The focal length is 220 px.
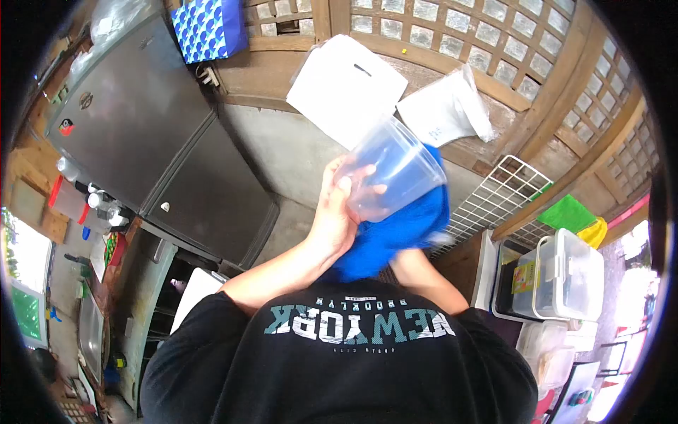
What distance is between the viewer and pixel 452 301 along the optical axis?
321 millimetres

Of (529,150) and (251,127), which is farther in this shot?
(251,127)

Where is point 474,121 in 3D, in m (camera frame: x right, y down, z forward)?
(0.321, -0.236, 0.391)

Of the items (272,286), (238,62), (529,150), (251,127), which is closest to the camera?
(272,286)

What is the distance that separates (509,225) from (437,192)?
1.973 feet

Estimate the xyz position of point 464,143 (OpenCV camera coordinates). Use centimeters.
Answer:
(39.0, -24.2, 55.2)

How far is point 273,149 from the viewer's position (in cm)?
106.9

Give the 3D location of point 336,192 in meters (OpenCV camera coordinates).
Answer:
(0.000, -0.034, 0.247)

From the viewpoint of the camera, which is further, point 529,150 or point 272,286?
point 529,150

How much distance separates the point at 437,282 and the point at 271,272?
261 mm

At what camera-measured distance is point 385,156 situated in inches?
12.09

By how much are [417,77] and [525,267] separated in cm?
65.0

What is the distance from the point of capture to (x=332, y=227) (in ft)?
0.89

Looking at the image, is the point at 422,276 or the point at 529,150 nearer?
the point at 422,276

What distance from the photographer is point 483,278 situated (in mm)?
619

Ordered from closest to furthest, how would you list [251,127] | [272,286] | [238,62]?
1. [272,286]
2. [238,62]
3. [251,127]

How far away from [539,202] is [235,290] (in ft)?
2.55

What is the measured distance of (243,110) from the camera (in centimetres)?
85.0

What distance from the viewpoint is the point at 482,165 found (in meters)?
0.58

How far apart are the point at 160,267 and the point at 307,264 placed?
4.020 feet

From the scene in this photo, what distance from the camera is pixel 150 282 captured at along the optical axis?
936 mm

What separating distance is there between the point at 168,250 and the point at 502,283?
1649mm

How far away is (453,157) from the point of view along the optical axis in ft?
1.97
